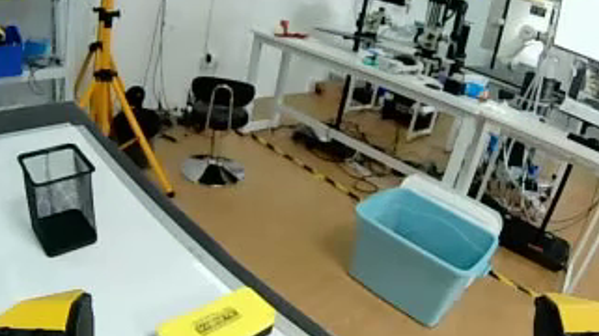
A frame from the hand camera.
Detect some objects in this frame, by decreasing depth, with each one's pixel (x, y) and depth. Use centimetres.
white desk: [465, 111], 167.8 cm
light blue plastic bin: [415, 252], 130.5 cm
black mesh pen holder: [56, 180], 34.0 cm

